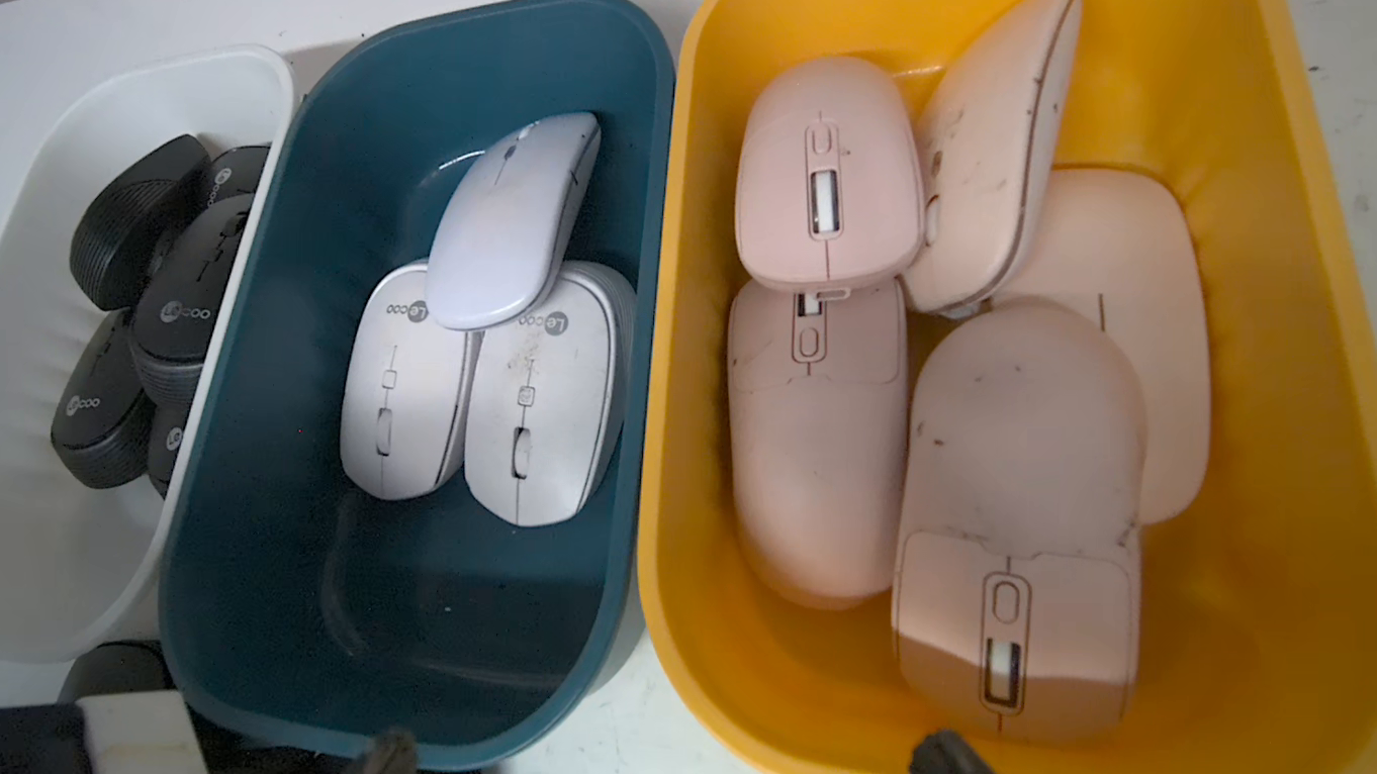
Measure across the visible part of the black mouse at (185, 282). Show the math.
True size: about 8.1 cm
Edges: (151, 395), (208, 209)
Size in the image = sqrt((208 - 151)^2 + (395 - 209)^2) = 195 px
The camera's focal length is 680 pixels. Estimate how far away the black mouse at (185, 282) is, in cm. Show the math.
Depth = focal length * true size / size in the image = 680 * 8.1 / 195 = 28.2 cm
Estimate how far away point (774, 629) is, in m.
0.223
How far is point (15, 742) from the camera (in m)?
0.125
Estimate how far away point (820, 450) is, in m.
0.205
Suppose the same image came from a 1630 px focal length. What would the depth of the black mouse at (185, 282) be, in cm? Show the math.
Depth = focal length * true size / size in the image = 1630 * 8.1 / 195 = 67.7 cm
